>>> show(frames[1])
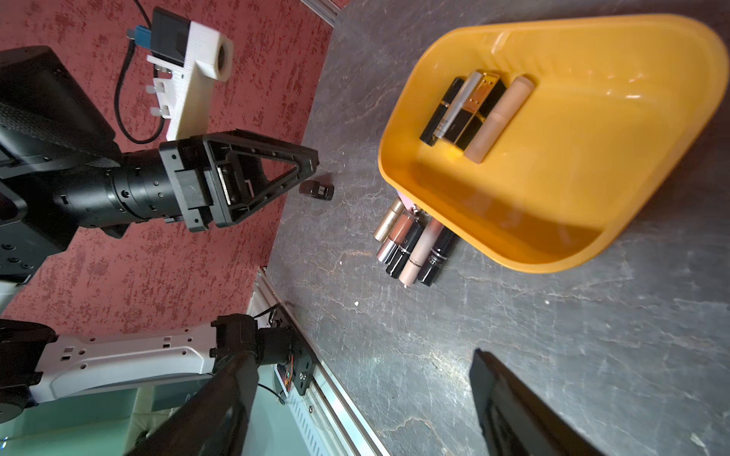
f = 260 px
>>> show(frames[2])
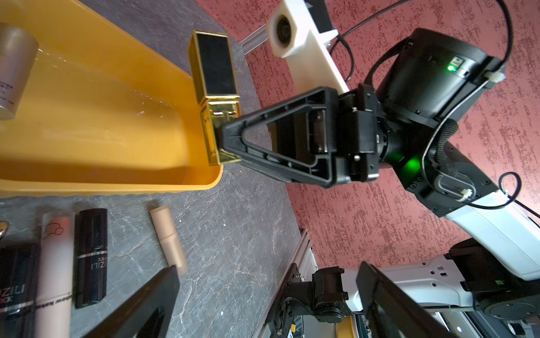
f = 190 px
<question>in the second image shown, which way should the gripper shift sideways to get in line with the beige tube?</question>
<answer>left</answer>
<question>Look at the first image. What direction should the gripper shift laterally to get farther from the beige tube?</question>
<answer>left</answer>
